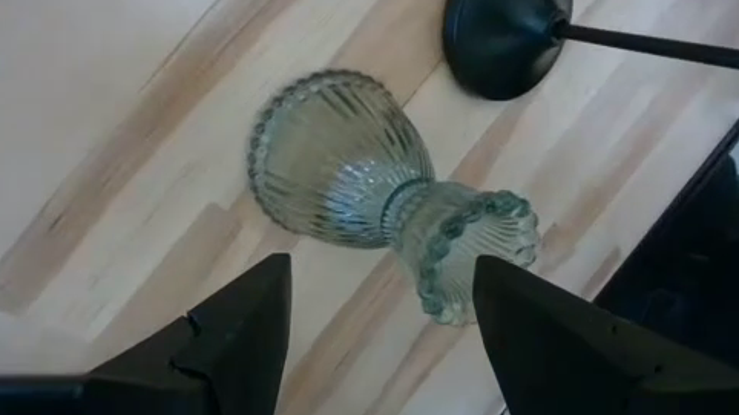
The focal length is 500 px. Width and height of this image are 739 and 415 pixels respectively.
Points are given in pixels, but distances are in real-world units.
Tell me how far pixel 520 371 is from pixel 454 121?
156 millimetres

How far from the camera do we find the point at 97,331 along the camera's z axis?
17.9cm

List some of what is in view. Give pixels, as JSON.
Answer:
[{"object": "clear glass holder", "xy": [373, 199]}]

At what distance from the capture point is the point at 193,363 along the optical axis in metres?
0.06

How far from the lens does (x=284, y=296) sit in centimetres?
9.2

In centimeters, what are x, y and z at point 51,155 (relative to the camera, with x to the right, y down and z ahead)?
(-9.8, -1.6, 14.6)

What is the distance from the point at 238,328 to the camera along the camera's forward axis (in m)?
0.07

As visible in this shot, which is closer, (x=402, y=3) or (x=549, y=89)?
(x=402, y=3)

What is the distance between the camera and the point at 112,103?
0.15 m

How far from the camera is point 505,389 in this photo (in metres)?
0.09

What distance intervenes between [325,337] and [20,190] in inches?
5.76

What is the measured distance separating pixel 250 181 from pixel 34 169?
0.232 ft

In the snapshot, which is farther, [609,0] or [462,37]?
[609,0]

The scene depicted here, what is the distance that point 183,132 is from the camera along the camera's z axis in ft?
0.54

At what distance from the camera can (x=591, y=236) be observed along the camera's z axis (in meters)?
0.33

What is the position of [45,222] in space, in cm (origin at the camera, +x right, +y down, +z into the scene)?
(-10.5, 0.5, 15.4)

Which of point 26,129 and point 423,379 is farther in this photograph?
point 423,379

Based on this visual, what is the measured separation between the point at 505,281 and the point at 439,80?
0.457 ft
